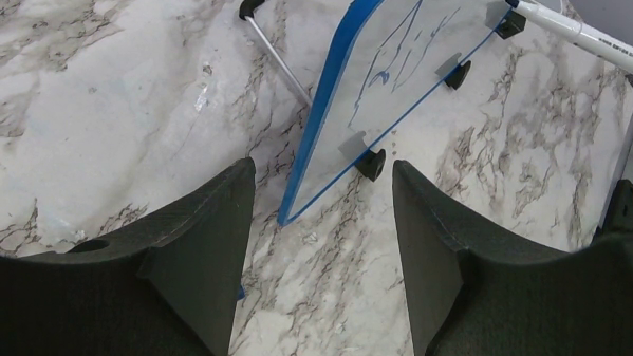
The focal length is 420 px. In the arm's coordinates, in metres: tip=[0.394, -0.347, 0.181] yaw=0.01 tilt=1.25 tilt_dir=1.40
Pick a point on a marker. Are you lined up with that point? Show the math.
Marker: pixel (614, 51)
Spot straight below the gripper: (221, 212)
Error right in the picture ≈ 0.120 m
Error up in the picture ≈ 0.056 m
Picture right, in the arm's axes = (cos(yaw), sin(yaw)) = (cos(0.01), sin(0.01)) = (1.000, 0.010)
Picture up, in the arm's axes = (-sin(yaw), cos(yaw)) = (-0.010, 1.000)
Move = error right × picture right + error up × picture up = 0.120 × (1.000, 0.010) + 0.056 × (-0.010, 1.000) = (0.119, 0.057) m
Target = tip + move = (0.394, -0.347) + (0.119, 0.057) = (0.513, -0.290) m
Distance to move = √(0.119² + 0.057²) = 0.132 m
Lined up (within 0.02 m)? 0.132 ≥ 0.02, so no
